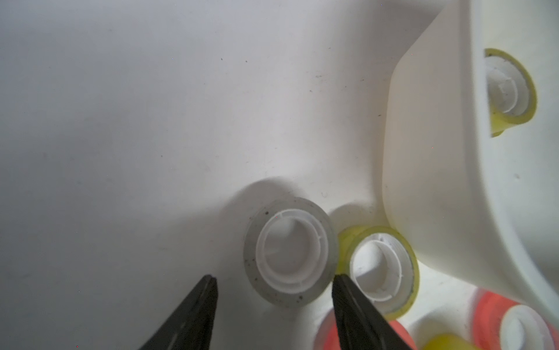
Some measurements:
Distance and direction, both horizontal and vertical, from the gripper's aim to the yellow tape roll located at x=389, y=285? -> Right: 6.2 cm; down: 1.3 cm
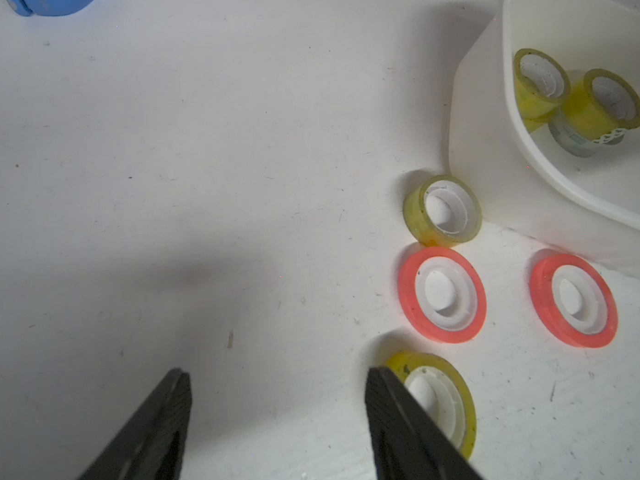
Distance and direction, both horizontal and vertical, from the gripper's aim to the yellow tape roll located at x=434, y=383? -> Right: 8.0 cm; down: 6.3 cm
